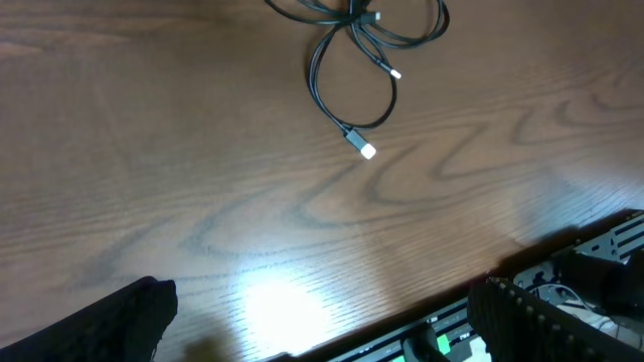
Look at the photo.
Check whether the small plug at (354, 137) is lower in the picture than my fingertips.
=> No.
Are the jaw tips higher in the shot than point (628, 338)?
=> Yes.
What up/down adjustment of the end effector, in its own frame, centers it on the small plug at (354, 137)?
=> It's 2.0 in down in the gripper's frame.
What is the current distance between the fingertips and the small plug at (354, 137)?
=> Distance is 12.1 in.
